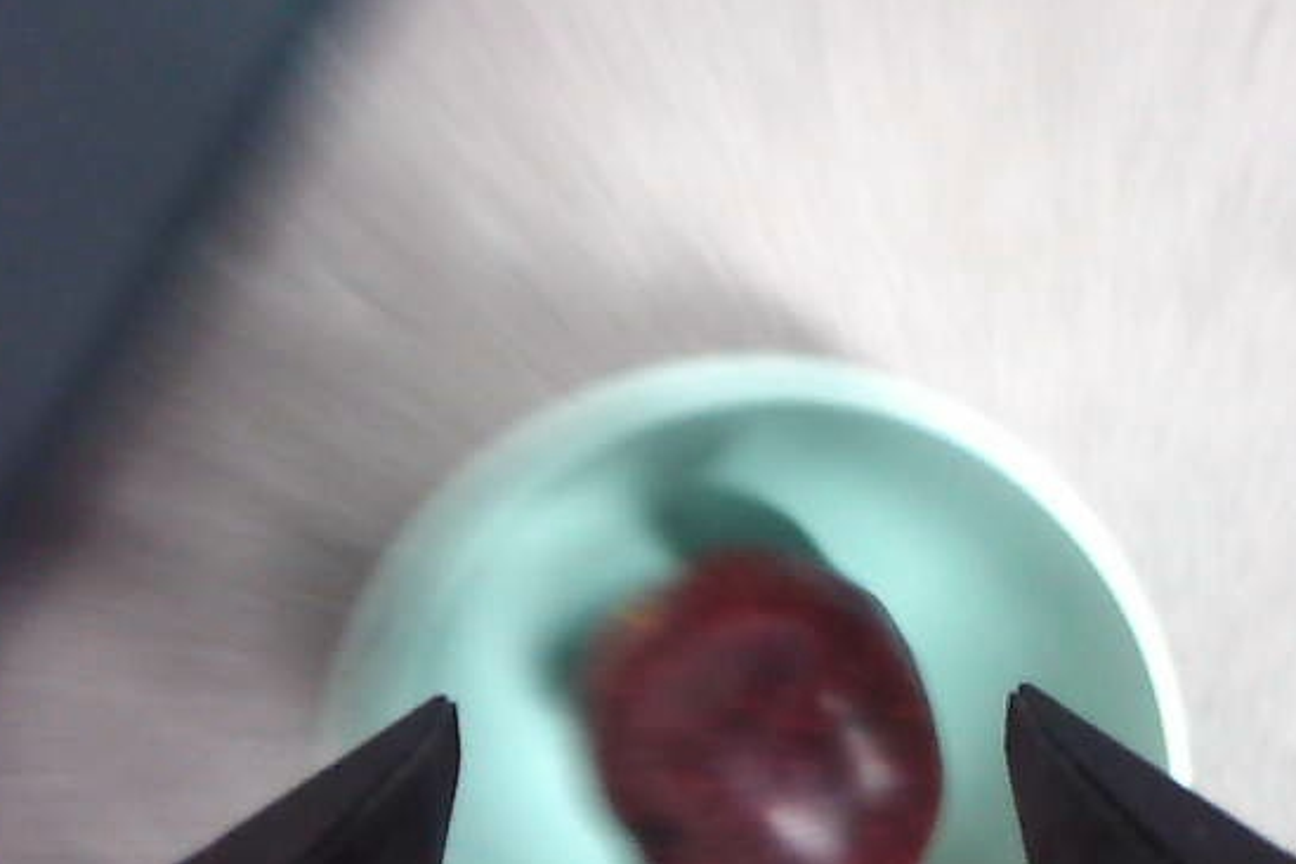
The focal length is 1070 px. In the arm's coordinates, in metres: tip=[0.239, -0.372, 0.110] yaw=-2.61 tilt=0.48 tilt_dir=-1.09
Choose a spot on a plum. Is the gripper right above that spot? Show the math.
Plum: pixel (766, 749)
Spot straight below the gripper: (741, 699)
Gap right in the image: about 0.003 m
Gap up in the image: about -0.006 m
Image right, in the arm's axes = (cos(yaw), sin(yaw)) = (cos(-2.61), sin(-2.61)) = (-0.862, -0.507)
Image up, in the arm's axes = (-sin(yaw), cos(yaw)) = (0.507, -0.862)
Move = gap right * image right + gap up * image up = 0.003 * (-0.862, -0.507) + (-0.006) * (0.507, -0.862) = (-0.006, 0.004) m
New position = tip + move = (0.239, -0.372) + (-0.006, 0.004) = (0.233, -0.368) m
Distance to move = sqrt((-0.006)^2 + 0.004^2) = 0.007 m
Lined up (within 0.02 m)? 0.007 < 0.02, so yes
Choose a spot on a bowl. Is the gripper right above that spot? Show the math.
Bowl: pixel (1039, 537)
Spot straight below the gripper: (741, 699)
Gap right in the image: about 0.045 m
Gap up in the image: about 0.023 m
Image right, in the arm's axes = (cos(yaw), sin(yaw)) = (cos(-2.61), sin(-2.61)) = (-0.862, -0.507)
Image up, in the arm's axes = (-sin(yaw), cos(yaw)) = (0.507, -0.862)
Move = gap right * image right + gap up * image up = 0.045 * (-0.862, -0.507) + 0.023 * (0.507, -0.862) = (-0.027, -0.043) m
New position = tip + move = (0.239, -0.372) + (-0.027, -0.043) = (0.212, -0.415) m
Distance to move = sqrt((-0.027)^2 + (-0.043)^2) = 0.051 m
Lined up (within 0.02 m)? 0.051 >= 0.02, so no
